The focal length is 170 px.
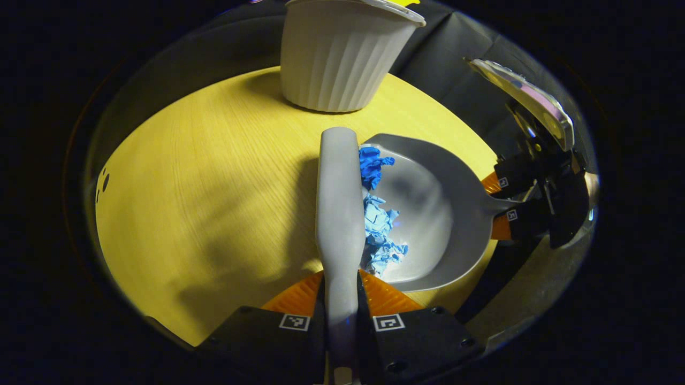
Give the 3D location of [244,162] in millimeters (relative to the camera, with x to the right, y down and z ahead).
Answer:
(-132, -54, 205)

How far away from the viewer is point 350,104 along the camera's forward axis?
0.255 meters

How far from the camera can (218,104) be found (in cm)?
24.1

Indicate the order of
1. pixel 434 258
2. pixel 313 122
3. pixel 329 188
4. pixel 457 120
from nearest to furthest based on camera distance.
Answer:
pixel 329 188 < pixel 434 258 < pixel 313 122 < pixel 457 120

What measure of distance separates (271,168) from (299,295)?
175 mm

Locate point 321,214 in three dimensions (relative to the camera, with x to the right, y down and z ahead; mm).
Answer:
(-14, 14, 120)

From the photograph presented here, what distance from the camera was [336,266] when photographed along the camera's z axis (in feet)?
0.341

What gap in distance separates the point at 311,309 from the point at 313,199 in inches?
5.62

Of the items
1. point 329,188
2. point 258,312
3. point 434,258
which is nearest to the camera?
point 258,312

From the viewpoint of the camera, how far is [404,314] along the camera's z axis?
6.3 cm

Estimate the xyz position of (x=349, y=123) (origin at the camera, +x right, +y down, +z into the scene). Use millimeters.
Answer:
(15, -147, 276)

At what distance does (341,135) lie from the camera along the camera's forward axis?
0.155 m

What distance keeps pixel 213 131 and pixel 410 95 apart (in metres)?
0.515

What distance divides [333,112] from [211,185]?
246 mm

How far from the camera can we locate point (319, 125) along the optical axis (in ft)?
0.845

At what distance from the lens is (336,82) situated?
0.660 ft

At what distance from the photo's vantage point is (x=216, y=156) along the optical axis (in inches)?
7.81

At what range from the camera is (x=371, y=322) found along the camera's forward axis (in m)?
0.063

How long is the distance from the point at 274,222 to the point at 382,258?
4.85 inches

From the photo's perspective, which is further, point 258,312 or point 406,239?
point 406,239

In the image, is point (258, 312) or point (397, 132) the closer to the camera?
point (258, 312)

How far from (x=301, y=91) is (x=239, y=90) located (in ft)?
0.637

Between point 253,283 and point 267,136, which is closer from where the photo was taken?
point 253,283
